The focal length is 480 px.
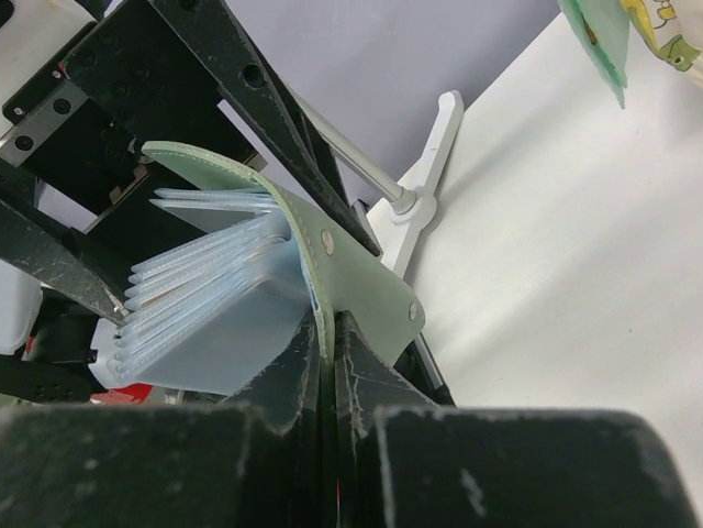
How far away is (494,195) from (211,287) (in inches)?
18.82

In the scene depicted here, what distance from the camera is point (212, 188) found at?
16.3 cm

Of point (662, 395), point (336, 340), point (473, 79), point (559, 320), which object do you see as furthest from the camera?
point (473, 79)

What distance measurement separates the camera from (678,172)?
41.2 cm

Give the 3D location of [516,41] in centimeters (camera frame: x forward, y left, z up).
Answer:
(64.8, -22.3, 30.1)

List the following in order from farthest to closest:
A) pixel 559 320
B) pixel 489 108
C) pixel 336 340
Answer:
pixel 489 108 > pixel 559 320 > pixel 336 340

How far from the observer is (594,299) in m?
0.416

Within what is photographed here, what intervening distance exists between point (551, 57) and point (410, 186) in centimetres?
22.7

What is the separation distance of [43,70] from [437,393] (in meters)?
0.429

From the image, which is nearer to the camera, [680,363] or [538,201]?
[680,363]

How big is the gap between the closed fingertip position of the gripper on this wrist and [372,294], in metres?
0.018

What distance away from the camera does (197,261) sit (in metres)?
0.135

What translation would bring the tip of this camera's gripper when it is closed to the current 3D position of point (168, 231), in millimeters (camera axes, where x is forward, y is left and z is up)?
(63, 76, 32)

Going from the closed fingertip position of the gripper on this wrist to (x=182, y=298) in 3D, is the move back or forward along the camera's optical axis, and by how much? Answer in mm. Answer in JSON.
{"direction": "back", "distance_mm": 18}

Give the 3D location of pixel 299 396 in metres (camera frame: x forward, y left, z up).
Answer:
(0.081, 0.009, -0.023)

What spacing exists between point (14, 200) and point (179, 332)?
0.312 feet

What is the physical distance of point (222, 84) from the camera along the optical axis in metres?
0.171

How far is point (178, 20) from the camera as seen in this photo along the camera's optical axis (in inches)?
6.35

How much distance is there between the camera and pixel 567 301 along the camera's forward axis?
0.434m

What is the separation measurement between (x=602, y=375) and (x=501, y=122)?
0.337 metres

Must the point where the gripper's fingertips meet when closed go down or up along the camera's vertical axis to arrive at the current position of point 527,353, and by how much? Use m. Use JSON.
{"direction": "down", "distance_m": 0.065}

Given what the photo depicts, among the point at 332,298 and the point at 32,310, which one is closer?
the point at 332,298

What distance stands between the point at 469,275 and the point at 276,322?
423 mm

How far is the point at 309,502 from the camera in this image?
0.064m

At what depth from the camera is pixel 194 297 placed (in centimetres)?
13.0

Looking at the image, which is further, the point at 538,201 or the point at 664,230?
the point at 538,201

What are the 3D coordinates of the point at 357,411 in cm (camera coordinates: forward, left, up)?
(7.4, -0.1, -2.3)
